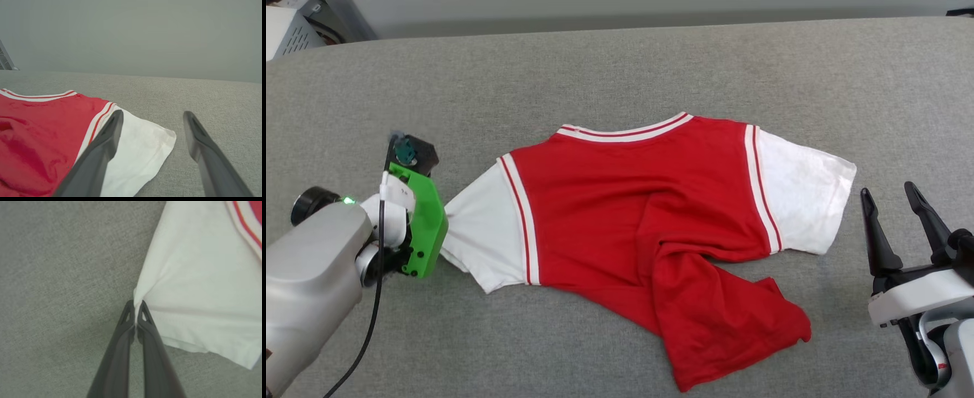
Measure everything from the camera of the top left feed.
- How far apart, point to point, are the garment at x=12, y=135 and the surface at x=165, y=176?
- It's about 0.198 meters.
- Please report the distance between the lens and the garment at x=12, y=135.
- 0.205 meters.
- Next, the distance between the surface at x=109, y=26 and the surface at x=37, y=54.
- Approximately 0.383 meters.
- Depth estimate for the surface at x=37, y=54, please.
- The depth is 0.708 meters.
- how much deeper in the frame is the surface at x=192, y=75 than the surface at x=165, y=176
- Estimated 0.389 meters.
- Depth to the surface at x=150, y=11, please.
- Around 0.473 meters.
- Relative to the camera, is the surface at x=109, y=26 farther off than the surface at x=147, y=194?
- Yes.
